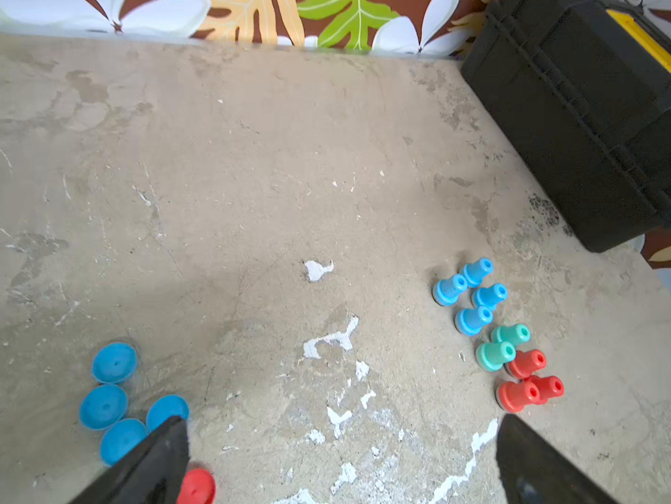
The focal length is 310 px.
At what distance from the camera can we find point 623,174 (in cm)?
38.8

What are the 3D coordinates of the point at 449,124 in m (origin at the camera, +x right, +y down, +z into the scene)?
(0.185, -0.193, 0.505)

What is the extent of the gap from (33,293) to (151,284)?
0.247ft

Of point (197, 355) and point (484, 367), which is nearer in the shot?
point (197, 355)

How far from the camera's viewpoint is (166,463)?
0.09 meters

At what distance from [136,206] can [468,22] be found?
66.6cm

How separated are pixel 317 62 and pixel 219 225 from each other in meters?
0.31

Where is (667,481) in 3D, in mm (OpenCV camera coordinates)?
(353, 228, 321)

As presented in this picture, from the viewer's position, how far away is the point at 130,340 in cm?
24.2

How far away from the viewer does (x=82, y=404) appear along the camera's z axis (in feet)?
0.69

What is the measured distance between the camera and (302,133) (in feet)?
1.30

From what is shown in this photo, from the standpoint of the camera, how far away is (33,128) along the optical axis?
0.974ft

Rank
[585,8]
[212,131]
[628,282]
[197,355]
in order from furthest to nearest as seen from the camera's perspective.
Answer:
[628,282]
[585,8]
[212,131]
[197,355]

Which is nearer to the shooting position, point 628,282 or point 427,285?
point 427,285

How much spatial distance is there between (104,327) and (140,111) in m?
0.22

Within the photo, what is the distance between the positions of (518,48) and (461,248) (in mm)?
326

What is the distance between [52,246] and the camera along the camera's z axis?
0.26 metres

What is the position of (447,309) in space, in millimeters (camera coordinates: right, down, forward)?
(123, 58, 339)

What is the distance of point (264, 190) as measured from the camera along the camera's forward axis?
340 millimetres

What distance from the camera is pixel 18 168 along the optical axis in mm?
276

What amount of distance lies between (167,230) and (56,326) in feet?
0.33

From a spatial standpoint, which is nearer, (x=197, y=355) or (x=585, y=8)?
(x=197, y=355)

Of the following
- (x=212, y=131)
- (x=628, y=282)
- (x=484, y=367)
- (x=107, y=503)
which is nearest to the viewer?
(x=107, y=503)
